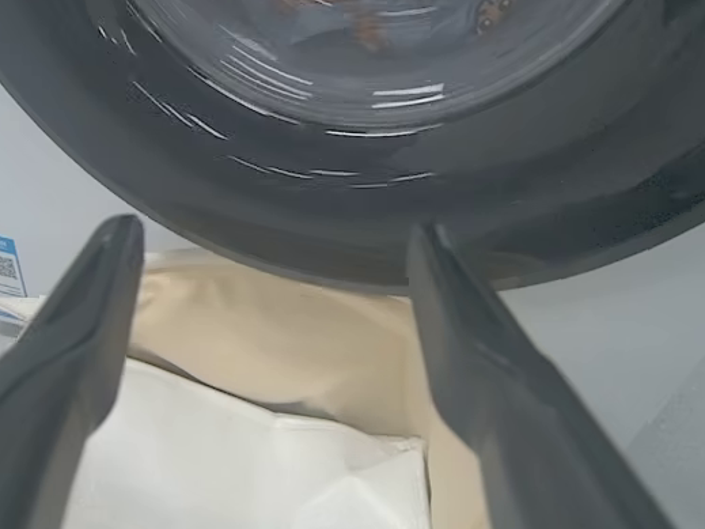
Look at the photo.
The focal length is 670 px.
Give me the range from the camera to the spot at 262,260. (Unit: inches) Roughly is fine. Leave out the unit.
17
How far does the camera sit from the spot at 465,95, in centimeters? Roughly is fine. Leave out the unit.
40
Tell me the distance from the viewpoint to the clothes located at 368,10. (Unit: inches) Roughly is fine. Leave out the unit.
16
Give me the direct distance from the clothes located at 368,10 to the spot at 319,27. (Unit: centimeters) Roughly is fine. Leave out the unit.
3
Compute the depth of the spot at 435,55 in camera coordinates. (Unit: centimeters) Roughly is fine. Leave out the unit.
41
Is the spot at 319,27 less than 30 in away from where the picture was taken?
yes
